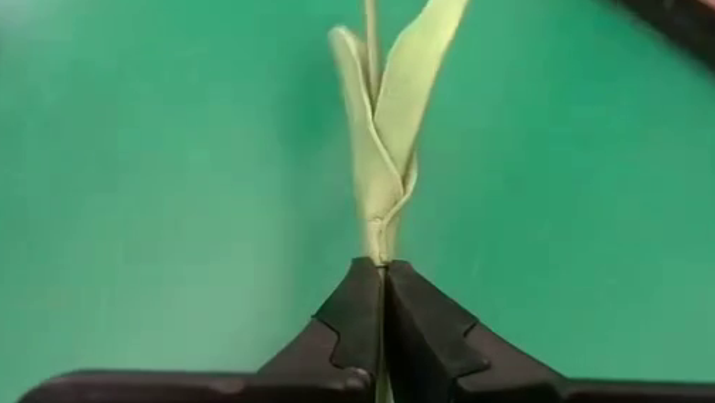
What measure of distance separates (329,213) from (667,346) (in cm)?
14.4

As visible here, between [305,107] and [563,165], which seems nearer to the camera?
[305,107]

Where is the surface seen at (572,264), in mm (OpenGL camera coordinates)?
(87, -26, -192)

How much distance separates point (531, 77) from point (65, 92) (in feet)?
0.73

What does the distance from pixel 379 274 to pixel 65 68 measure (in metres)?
0.14

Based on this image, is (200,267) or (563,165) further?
(563,165)

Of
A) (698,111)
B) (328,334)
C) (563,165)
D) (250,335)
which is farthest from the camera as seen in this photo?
(698,111)

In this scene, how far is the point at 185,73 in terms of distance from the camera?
17.3 centimetres

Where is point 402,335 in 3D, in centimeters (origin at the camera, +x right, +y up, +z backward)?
(0.8, -2.5, -8.5)

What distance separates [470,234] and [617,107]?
15.3cm

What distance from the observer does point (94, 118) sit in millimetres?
149

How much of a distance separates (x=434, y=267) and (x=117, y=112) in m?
0.12

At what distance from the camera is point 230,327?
0.13m

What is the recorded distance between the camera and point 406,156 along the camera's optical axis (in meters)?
0.12

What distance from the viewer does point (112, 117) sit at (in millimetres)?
152

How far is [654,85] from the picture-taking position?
30.1 centimetres

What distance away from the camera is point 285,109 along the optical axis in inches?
7.12

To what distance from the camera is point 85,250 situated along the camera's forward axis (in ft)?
0.41

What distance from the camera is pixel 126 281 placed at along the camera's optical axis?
0.414ft

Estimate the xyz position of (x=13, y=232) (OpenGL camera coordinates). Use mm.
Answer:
(-97, -9, -122)

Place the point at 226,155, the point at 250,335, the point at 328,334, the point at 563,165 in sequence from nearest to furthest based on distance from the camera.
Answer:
the point at 328,334, the point at 250,335, the point at 226,155, the point at 563,165

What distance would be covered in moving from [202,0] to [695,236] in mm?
257
